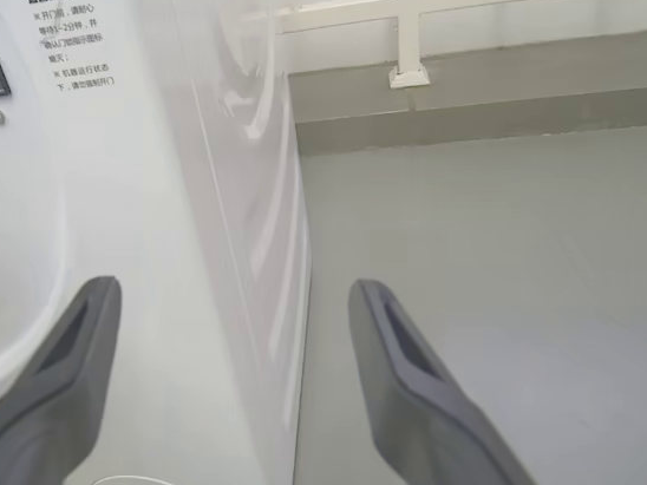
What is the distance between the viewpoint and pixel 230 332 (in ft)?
1.189

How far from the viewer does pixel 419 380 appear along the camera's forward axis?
8.6cm

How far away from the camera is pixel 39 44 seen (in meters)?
0.245

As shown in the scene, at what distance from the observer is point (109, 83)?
25.7 centimetres

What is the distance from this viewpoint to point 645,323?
73.0cm

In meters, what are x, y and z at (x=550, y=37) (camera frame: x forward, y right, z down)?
(1.299, 0.461, -0.427)

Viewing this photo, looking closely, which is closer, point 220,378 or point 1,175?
point 1,175

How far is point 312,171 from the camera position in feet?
3.640

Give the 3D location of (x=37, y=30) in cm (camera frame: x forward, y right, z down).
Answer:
(24.2, -12.8, -9.6)

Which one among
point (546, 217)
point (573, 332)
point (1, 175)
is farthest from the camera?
point (546, 217)

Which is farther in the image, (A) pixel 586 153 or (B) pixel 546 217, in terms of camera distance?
(A) pixel 586 153

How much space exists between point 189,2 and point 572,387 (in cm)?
56.4

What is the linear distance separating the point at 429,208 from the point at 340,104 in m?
0.325

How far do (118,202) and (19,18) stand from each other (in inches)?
3.95

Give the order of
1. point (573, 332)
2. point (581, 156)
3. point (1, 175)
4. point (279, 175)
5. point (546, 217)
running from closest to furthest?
point (1, 175), point (279, 175), point (573, 332), point (546, 217), point (581, 156)

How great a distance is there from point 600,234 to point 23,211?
2.561 feet

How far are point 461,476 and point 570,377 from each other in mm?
660

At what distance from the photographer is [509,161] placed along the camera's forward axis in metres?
1.063

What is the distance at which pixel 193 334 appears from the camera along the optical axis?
0.351m

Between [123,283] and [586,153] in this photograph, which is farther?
[586,153]

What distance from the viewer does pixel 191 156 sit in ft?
0.995

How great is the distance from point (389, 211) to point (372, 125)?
0.230 m

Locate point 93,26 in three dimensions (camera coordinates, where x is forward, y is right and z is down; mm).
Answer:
(242, -101, -96)
